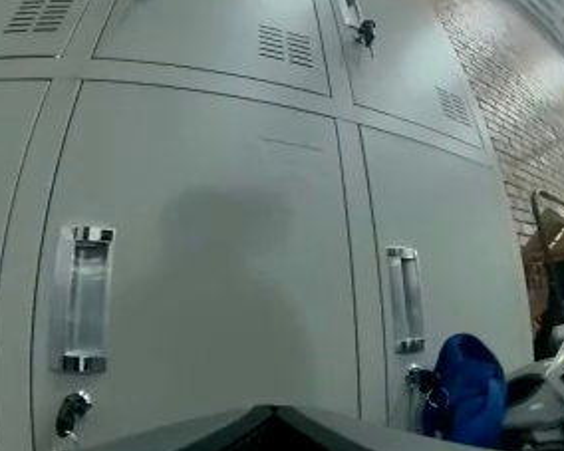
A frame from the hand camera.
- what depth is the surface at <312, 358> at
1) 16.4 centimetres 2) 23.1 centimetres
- 2
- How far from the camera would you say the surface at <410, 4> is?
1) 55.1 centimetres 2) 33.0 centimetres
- 1
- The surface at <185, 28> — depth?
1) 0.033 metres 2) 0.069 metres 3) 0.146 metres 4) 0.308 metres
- 4
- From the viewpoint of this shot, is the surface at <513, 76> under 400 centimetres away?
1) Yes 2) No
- 1
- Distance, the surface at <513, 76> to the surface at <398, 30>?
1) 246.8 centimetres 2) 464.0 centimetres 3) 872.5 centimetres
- 1
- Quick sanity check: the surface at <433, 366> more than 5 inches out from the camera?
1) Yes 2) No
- 1
